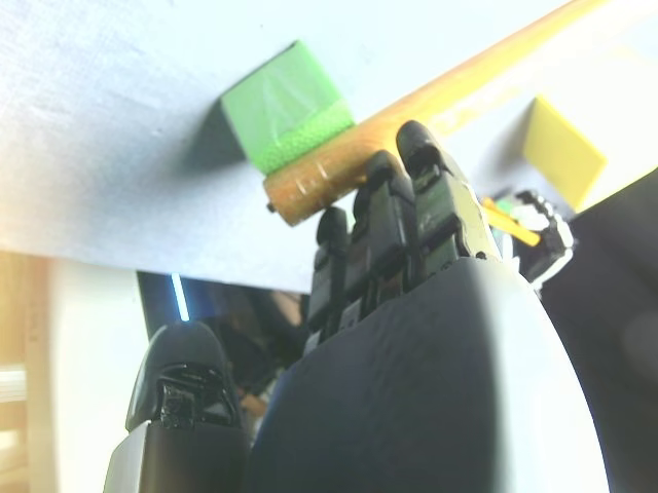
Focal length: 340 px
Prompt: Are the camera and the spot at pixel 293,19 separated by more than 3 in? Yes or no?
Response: Yes.

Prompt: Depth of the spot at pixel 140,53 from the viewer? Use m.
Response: 0.178

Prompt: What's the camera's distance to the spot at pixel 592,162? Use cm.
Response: 31.8

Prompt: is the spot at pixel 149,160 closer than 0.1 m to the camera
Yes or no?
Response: No.

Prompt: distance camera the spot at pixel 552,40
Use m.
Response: 0.168

